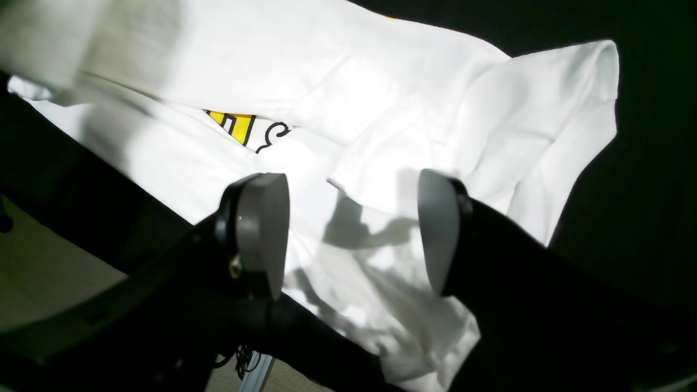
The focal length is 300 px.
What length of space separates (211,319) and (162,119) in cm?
22.8

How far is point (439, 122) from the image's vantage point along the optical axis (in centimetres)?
22.6

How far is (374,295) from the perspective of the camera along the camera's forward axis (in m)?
0.22

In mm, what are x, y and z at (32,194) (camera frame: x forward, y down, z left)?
(241, -2, 261)

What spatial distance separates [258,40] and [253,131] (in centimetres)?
7.9

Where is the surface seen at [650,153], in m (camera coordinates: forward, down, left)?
(0.232, -0.034, -0.237)

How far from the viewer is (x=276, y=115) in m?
0.24

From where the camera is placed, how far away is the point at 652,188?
0.749 ft

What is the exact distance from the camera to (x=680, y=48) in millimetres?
244

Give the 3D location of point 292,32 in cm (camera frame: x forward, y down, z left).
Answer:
(25.0, -13.7, 4.8)

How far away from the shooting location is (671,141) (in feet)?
0.76

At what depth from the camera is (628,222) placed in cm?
22.6

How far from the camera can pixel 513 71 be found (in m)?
0.22

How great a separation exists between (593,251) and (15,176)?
0.47 metres

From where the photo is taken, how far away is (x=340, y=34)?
24.8 centimetres

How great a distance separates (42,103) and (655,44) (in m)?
0.52

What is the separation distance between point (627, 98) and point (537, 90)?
0.10m

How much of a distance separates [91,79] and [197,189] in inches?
5.28
